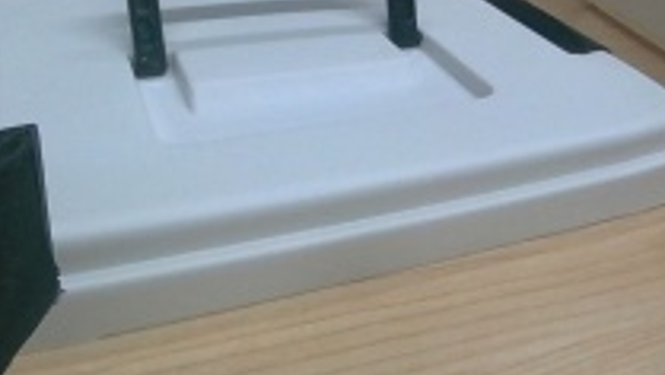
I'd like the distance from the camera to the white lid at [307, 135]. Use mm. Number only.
197
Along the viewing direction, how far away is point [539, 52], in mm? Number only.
252
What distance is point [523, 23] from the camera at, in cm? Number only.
27.5
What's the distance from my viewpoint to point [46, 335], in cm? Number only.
16.4
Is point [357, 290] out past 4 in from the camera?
Yes.
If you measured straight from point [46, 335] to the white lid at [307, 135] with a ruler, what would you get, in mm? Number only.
85
